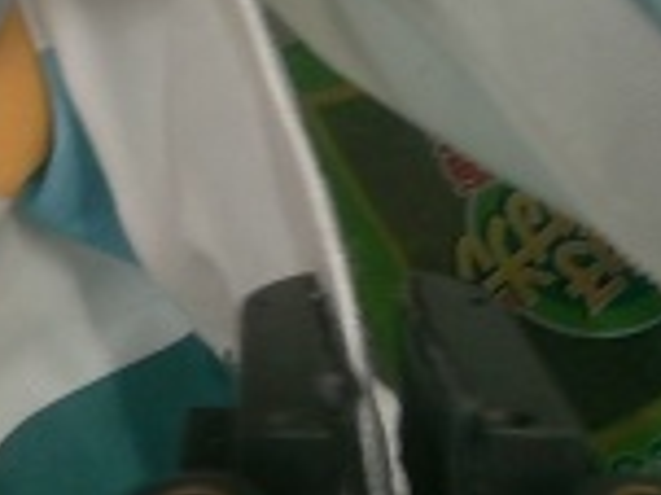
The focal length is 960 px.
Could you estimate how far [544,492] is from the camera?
0.246ft

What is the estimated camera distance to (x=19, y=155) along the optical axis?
0.190m

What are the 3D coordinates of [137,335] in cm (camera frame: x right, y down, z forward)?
(-4.2, 1.9, 20.3)

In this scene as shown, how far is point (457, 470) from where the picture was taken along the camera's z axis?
7.7 centimetres

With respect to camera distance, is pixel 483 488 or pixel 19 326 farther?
pixel 19 326

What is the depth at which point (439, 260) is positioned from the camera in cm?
20.5

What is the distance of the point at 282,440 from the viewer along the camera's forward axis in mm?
76

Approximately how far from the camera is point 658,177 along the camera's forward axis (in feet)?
0.372

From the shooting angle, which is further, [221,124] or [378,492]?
[221,124]

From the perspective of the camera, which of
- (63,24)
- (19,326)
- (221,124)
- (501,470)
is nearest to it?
(501,470)

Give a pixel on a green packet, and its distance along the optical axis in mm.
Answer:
(584, 304), 202 mm

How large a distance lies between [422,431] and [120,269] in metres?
0.131

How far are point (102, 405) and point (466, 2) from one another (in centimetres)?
11.4

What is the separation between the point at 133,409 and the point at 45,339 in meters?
0.025

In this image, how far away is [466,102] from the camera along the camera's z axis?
14.3 cm

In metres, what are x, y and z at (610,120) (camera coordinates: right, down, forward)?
(0.037, -0.017, 0.130)

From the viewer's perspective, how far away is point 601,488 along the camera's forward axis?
7.2cm
